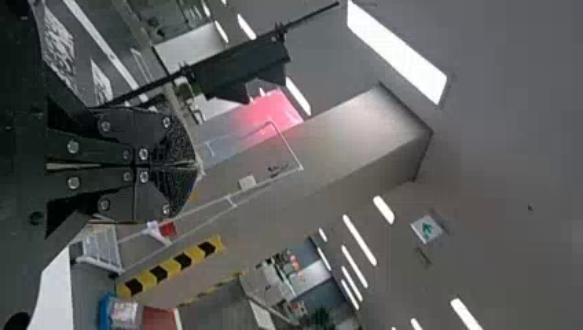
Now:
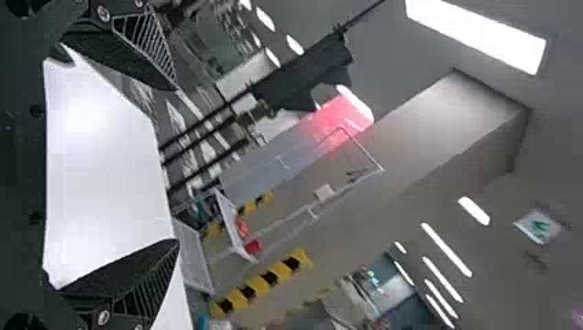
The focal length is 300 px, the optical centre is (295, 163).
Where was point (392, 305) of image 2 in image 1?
[308, 289]
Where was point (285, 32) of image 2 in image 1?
[236, 10]
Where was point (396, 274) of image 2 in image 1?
[318, 259]
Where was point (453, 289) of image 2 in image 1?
[362, 276]
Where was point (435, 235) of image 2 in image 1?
[352, 227]
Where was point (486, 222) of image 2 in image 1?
[391, 220]
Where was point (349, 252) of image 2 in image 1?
[265, 240]
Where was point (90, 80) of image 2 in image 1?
out of view
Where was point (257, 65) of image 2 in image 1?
[204, 38]
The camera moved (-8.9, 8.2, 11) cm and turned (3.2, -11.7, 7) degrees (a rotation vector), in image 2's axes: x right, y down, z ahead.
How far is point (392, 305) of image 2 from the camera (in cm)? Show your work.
Same point in image 1: (308, 289)
Lens distortion: small
With the camera's turn undone = (308, 289) rotated by (-3.2, 11.7, -7) degrees = (389, 308)
Disparity in x = 389 - 392 = -3 px, too small to triangulate
Depth by eye ~ 1251.0 cm
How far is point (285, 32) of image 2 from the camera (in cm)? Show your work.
Same point in image 1: (236, 10)
Lens distortion: small
With the camera's turn undone = (236, 10) rotated by (-3.2, 11.7, -7) degrees = (282, 38)
Disparity in y = 38 - 32 = 6 px, too small to triangulate
Depth by eye ~ 727.8 cm
